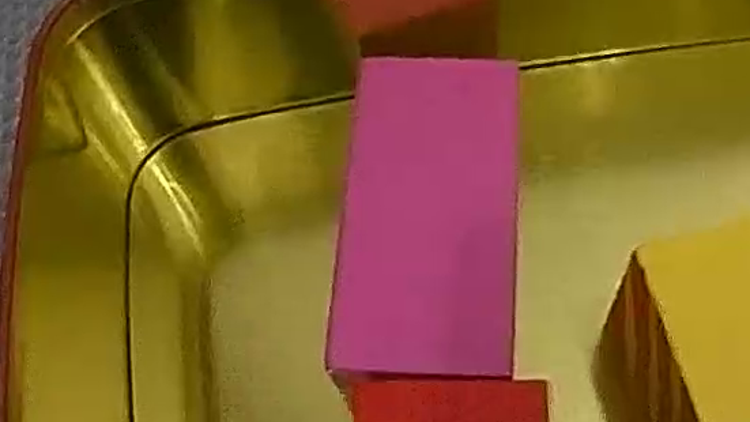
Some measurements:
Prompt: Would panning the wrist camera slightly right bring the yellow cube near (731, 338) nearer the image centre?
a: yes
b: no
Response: a

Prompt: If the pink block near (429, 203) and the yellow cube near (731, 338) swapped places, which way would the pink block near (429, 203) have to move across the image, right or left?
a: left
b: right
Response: b

